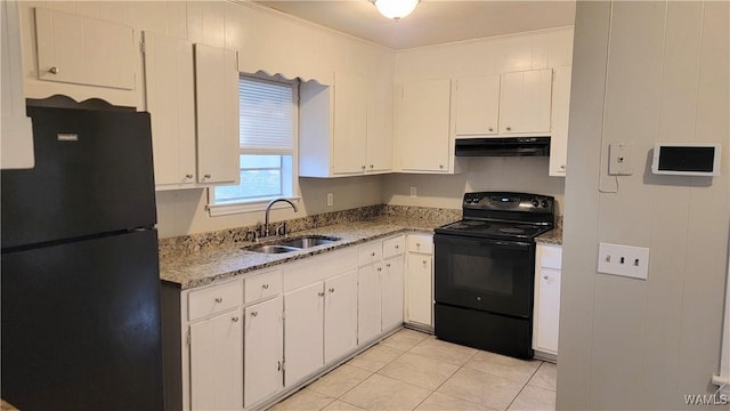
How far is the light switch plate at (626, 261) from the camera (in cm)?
178.8
